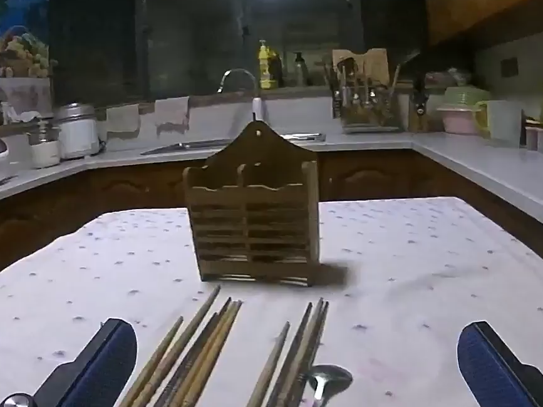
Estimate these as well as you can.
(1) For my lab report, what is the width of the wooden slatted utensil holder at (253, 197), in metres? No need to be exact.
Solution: 0.15 metres
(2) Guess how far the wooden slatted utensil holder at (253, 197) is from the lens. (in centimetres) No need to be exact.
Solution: 42 centimetres
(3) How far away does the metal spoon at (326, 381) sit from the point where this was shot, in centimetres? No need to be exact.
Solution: 27 centimetres
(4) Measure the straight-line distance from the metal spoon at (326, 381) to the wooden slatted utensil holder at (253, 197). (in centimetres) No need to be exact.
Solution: 22 centimetres
